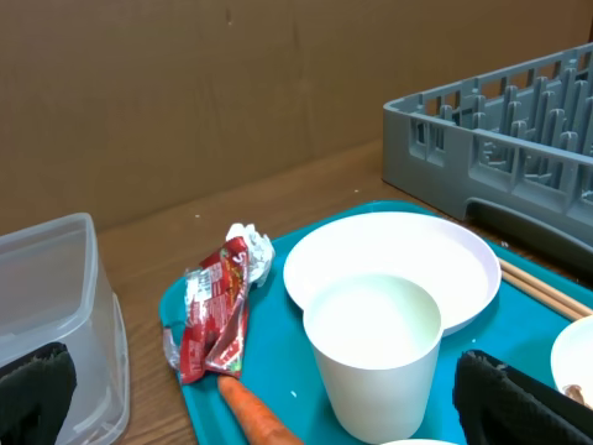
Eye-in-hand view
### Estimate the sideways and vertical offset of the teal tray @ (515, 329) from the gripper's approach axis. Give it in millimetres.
Right by 192 mm, down by 134 mm.

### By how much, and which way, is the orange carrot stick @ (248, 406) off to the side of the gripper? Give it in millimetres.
Left by 11 mm.

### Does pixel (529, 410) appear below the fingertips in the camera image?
Yes.

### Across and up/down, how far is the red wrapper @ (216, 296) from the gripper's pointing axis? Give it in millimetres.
Left by 44 mm, down by 149 mm.

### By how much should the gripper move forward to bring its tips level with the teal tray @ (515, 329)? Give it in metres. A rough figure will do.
0.17 m.

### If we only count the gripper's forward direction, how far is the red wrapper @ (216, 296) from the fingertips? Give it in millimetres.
230 mm.

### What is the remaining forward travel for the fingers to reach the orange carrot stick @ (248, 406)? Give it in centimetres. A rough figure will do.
12 cm.

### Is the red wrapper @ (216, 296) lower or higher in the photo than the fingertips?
Higher.

